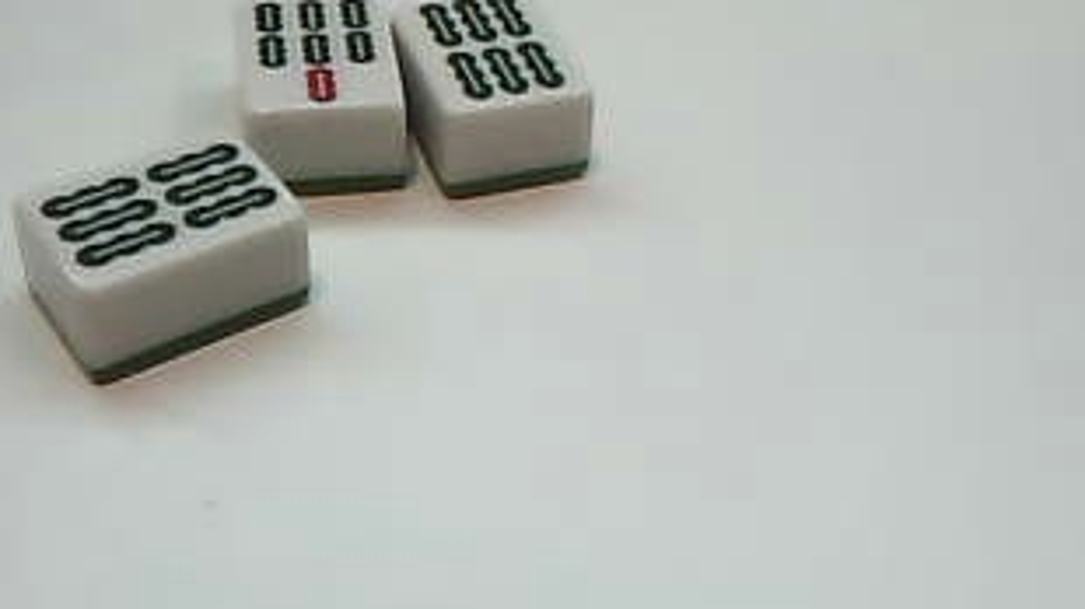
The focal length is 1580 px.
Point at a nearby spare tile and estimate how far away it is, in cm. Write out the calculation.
Location: (306, 141)
Edges: (238, 99), (403, 89)
Size in the image = sqrt((403 - 238)**2 + (99 - 89)**2) = 165 px
Actual size ~ 3.3 cm
Distance from the camera = focal length * actual size / size in the image = 1580 * 3.3 / 165 = 31.6 cm
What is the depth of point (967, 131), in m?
0.362
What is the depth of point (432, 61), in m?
0.331
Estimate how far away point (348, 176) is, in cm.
32.7
